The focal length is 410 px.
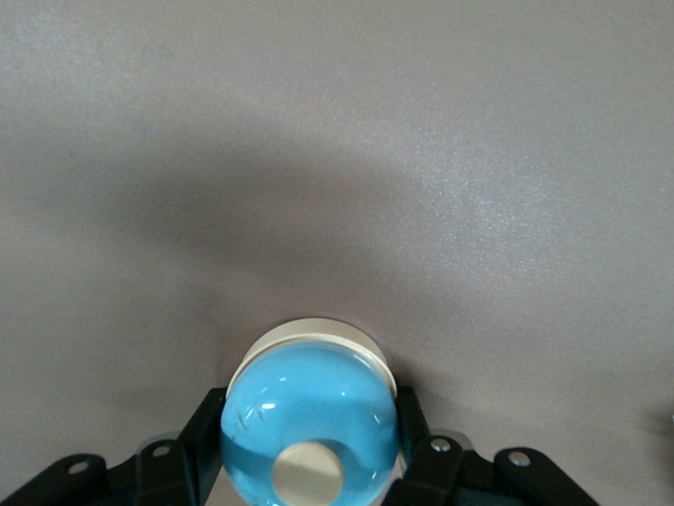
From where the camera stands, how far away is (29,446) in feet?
0.51

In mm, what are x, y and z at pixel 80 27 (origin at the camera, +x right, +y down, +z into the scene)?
(-84, -74, 134)

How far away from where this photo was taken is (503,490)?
0.10 meters

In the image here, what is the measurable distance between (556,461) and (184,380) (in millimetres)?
142

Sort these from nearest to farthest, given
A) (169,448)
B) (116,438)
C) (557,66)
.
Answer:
1. (169,448)
2. (557,66)
3. (116,438)

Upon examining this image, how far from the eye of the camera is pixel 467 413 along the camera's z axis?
0.491 feet

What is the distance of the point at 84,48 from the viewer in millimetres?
135

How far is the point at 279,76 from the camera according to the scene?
5.32 inches

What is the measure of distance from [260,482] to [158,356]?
60mm

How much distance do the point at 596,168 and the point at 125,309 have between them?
0.17m

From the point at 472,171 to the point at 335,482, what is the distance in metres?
0.10

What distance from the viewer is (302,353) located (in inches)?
5.04

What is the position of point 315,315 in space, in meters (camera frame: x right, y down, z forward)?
(-0.008, 0.022, 0.146)

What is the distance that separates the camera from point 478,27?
0.433 ft

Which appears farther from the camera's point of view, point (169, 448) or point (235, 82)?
point (235, 82)

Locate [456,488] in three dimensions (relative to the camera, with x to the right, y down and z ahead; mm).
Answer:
(29, 57, 99)

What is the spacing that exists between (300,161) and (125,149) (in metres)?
0.06

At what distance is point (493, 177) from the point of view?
138mm

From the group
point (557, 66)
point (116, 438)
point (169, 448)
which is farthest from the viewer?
point (116, 438)

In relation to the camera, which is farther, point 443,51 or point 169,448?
point 443,51

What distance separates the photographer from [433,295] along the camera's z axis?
14.4 centimetres

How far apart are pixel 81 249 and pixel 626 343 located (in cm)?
19.7
